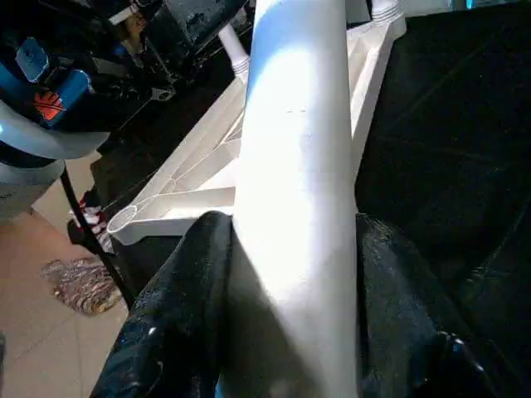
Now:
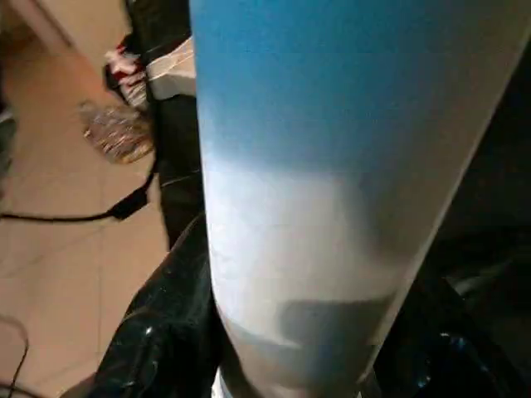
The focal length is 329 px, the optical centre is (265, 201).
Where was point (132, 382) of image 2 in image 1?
on the gripper
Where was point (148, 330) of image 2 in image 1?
on the gripper
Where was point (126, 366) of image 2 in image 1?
on the gripper
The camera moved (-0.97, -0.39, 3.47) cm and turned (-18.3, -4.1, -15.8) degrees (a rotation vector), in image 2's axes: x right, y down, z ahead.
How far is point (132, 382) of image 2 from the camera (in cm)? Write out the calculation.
Same point in image 1: it moves with the camera, so can't triangulate
Depth ≈ 5.3 cm
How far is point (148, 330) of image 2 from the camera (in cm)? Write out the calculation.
Same point in image 1: it moves with the camera, so can't triangulate
Depth ≈ 6.0 cm
